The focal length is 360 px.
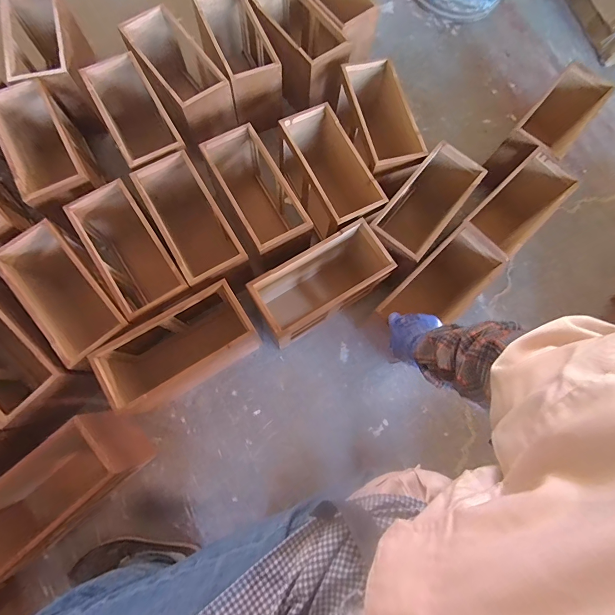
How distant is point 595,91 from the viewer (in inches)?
32.06

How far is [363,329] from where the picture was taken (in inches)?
35.53

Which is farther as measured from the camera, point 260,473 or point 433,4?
point 433,4

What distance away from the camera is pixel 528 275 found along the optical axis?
3.053 ft

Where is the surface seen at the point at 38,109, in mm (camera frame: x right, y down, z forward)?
(-628, -462, 821)

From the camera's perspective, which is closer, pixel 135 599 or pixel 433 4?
pixel 135 599

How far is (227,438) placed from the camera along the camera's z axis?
855mm

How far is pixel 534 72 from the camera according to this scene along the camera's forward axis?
3.490 feet

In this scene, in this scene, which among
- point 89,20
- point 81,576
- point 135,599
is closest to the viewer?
point 135,599

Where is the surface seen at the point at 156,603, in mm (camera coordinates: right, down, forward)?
(-154, 301, 384)

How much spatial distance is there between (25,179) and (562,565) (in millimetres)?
999

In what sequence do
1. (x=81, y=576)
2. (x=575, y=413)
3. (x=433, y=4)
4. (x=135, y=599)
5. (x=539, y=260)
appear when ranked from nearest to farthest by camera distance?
(x=575, y=413), (x=135, y=599), (x=81, y=576), (x=539, y=260), (x=433, y=4)

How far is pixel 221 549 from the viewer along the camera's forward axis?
430mm

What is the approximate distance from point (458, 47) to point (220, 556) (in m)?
1.407

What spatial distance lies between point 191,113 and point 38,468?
92.5 centimetres

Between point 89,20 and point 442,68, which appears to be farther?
point 89,20

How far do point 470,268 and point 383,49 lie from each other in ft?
2.606

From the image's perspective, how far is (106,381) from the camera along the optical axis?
0.686 m

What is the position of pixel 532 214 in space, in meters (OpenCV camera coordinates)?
(0.516, -0.214, 0.816)

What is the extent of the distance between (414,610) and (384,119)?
0.943 m

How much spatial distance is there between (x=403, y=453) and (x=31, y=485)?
34.51 inches

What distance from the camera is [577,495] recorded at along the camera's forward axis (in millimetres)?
171

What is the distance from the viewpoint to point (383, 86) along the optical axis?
0.852 metres
